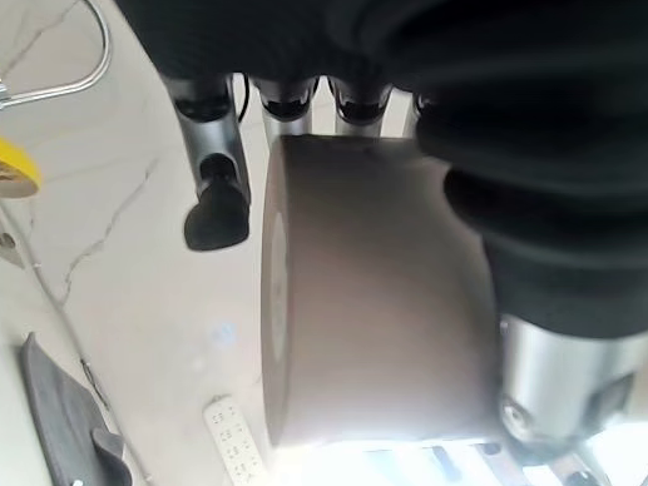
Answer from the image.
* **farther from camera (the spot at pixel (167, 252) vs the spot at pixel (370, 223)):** spot at pixel (167, 252)
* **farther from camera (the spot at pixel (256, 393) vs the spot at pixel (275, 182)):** spot at pixel (256, 393)
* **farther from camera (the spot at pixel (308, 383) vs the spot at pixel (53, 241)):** spot at pixel (53, 241)
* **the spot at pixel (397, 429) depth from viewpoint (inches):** 3
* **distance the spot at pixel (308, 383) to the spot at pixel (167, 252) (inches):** 33
